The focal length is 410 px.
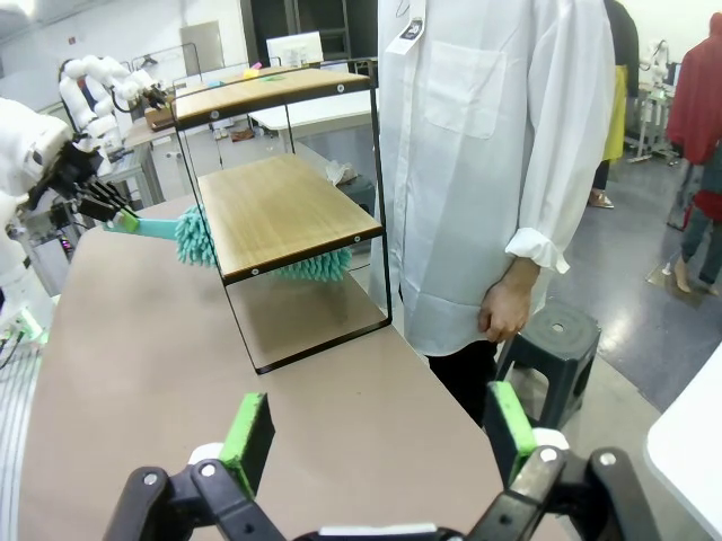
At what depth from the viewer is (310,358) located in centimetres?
54.5

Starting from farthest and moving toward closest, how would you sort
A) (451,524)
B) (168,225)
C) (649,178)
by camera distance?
(649,178), (168,225), (451,524)

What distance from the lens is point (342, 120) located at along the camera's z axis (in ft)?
5.85

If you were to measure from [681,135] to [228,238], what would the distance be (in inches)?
79.38

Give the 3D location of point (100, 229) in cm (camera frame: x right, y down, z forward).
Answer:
(-75.9, -15.2, 101.2)

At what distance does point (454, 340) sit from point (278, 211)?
0.40 metres

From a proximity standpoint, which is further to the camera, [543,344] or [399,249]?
[543,344]

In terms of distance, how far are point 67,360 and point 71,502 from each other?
0.30 m

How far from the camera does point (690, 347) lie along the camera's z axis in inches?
55.55

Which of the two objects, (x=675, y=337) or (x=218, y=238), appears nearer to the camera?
(x=218, y=238)

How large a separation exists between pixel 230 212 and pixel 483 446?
46.4 cm

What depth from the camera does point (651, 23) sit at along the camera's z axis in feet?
9.62

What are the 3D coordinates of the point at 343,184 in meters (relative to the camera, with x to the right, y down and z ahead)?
(-0.105, -0.584, 2.394)

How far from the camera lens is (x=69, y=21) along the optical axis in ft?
12.21

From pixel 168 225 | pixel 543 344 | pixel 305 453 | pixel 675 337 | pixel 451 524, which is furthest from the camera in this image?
pixel 675 337

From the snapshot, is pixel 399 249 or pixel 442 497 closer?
pixel 442 497

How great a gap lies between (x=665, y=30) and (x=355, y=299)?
4.79m

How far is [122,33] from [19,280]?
567.2 centimetres

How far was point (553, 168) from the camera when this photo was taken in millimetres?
510

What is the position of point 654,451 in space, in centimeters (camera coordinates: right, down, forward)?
(33.7, 19.5, 35.0)

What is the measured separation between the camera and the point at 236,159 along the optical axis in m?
4.41

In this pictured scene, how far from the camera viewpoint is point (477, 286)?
668 mm

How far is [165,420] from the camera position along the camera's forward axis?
468 mm
